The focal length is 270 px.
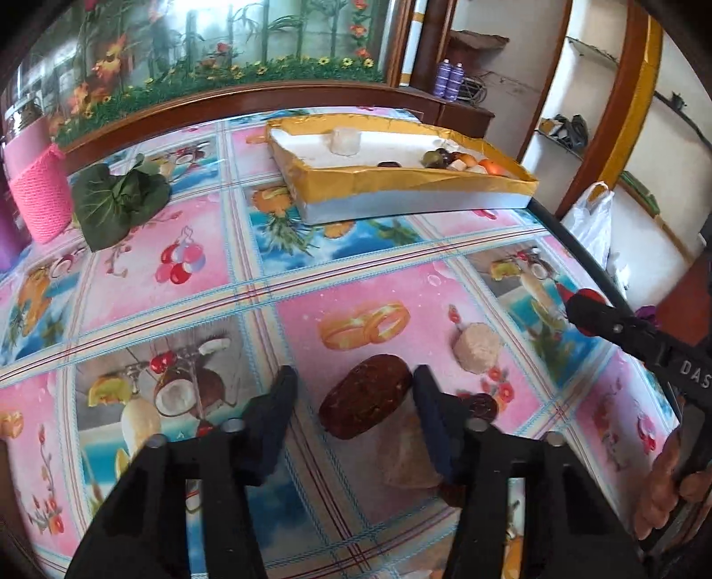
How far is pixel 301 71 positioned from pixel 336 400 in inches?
49.98

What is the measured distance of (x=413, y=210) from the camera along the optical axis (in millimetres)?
227

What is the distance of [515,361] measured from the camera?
15.1 centimetres

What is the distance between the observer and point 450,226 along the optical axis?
0.232m

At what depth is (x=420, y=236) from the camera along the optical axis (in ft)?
0.703

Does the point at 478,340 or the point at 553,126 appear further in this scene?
the point at 553,126

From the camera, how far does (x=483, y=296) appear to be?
0.182 meters

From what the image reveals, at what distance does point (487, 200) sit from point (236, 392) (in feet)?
0.928

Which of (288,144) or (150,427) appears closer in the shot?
(150,427)

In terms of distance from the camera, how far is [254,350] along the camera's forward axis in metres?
0.135

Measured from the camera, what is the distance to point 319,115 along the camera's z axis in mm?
290

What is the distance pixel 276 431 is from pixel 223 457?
2.4 cm

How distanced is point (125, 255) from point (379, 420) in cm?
22.1

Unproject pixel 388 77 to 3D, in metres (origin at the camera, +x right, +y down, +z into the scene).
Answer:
(0.161, -1.063, 0.983)

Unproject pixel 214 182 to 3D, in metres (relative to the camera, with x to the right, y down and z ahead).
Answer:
(-0.142, -0.119, 0.235)

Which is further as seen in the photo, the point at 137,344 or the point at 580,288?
the point at 580,288

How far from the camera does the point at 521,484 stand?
99 millimetres

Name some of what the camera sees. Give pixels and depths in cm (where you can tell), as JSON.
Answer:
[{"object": "pink knitted cup", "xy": [42, 196]}, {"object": "small dark fruit", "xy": [482, 405], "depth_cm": 11.6}, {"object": "pale rough chunk", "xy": [476, 346], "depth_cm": 13.6}, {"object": "yellow-rimmed white box", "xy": [400, 180], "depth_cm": 18.9}, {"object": "dark red-brown oval fruit", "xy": [365, 401], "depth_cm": 10.5}]
